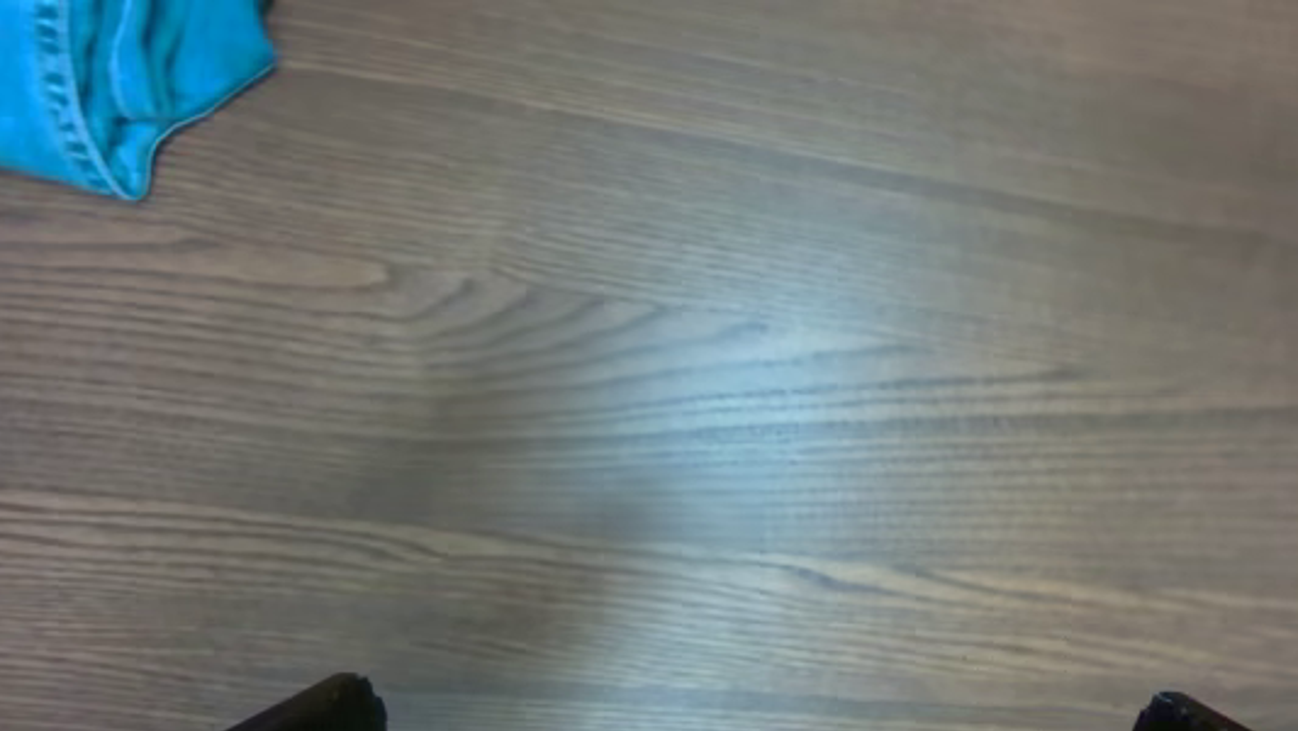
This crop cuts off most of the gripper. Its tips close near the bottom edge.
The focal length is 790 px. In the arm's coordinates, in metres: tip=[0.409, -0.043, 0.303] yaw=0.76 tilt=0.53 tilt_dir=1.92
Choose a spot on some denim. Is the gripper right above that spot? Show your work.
Denim: at (108, 71)
Spot straight below the gripper: (620, 520)
Error right in the image ~ -0.213 m
Error up in the image ~ 0.189 m
Image right, in the arm's axes = (cos(yaw), sin(yaw)) = (cos(0.76), sin(0.76)) = (0.725, 0.689)
Image up, in the arm's axes = (-sin(yaw), cos(yaw)) = (-0.689, 0.725)
Move = error right * image right + error up * image up = -0.213 * (0.725, 0.689) + 0.189 * (-0.689, 0.725) = (-0.285, -0.010) m
New position = tip + move = (0.409, -0.043) + (-0.285, -0.010) = (0.124, -0.053) m
Distance to move = sqrt((-0.285)**2 + (-0.010)**2) = 0.285 m
Lined up (within 0.02 m)? 0.285 >= 0.02, so no
